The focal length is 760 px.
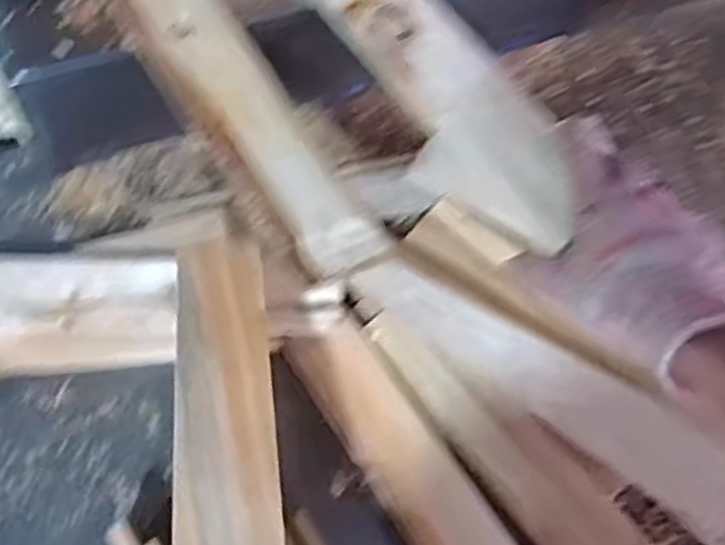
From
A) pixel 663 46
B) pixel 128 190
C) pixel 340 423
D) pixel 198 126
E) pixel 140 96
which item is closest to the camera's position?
pixel 198 126

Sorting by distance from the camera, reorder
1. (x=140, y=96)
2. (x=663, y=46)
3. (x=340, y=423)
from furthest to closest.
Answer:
(x=663, y=46), (x=340, y=423), (x=140, y=96)

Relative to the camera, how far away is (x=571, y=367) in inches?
27.24

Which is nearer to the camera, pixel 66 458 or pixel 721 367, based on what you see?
pixel 721 367

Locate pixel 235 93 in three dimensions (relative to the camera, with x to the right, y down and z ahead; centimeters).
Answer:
(-9.1, -12.8, 52.8)

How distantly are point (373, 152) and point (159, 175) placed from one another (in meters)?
0.245

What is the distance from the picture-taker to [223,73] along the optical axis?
0.531m

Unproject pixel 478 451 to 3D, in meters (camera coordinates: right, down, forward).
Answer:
(0.097, 0.154, 0.687)

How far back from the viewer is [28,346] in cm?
65.1

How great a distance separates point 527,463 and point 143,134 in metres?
0.433

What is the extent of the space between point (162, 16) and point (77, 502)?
42.3 centimetres

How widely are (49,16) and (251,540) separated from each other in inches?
16.65

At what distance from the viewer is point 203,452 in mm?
493

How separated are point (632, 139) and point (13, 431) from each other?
2.322ft

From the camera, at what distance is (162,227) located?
29.61 inches

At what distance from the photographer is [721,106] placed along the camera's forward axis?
88.8cm

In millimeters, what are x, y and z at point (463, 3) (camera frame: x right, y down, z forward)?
(82, -225, 644)

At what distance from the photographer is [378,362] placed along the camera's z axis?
2.303 feet

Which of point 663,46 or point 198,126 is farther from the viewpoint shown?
point 663,46

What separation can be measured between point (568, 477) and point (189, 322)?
335 millimetres

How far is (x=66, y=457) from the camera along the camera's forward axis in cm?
67.0

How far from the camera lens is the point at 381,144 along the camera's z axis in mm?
876
